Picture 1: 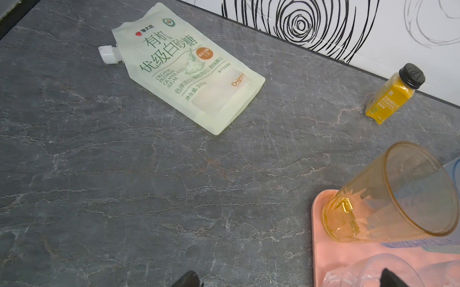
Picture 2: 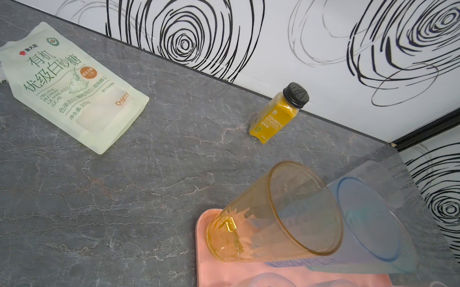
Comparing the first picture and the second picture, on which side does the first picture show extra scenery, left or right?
left
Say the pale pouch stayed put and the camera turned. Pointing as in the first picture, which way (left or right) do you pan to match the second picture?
right
